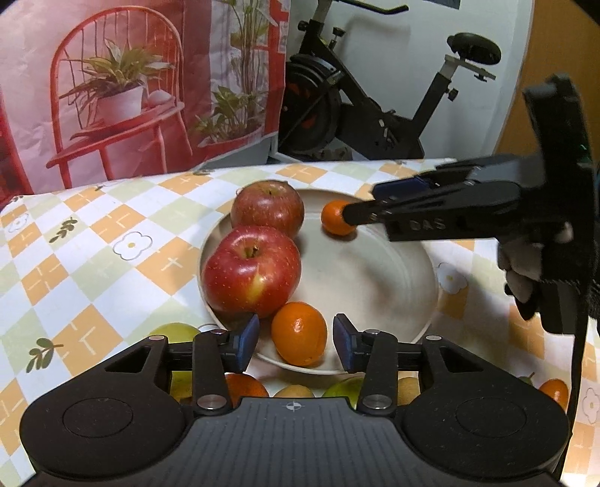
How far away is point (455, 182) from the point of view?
0.194 meters

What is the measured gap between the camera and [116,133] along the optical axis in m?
0.594

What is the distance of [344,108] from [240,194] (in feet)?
3.513

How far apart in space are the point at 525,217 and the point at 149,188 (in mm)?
382

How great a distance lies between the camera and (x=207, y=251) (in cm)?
22.0

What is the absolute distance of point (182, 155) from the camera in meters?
0.839

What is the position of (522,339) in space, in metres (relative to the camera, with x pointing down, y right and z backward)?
(0.082, 0.218, -0.193)

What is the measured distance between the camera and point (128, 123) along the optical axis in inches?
24.10

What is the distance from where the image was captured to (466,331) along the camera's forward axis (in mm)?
203

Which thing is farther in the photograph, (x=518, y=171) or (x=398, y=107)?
(x=398, y=107)

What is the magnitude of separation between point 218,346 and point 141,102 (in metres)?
0.788

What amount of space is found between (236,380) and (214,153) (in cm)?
97.0

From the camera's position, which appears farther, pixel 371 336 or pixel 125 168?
pixel 125 168

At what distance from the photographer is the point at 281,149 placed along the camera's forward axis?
4.382 feet

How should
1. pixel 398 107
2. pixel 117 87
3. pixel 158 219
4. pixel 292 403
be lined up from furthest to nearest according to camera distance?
pixel 398 107 → pixel 117 87 → pixel 158 219 → pixel 292 403

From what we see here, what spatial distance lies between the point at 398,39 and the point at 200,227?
1.306 m

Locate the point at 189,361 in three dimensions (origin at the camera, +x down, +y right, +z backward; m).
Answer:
(0.041, -0.040, -0.096)

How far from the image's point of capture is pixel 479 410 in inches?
1.85

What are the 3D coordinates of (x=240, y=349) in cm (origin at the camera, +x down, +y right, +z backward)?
(3.8, -2.1, -10.5)

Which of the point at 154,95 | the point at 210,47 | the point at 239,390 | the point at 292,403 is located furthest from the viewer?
the point at 210,47

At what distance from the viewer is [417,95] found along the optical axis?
106.3 centimetres

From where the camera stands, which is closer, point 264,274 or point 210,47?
point 264,274

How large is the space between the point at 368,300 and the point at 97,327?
0.733ft
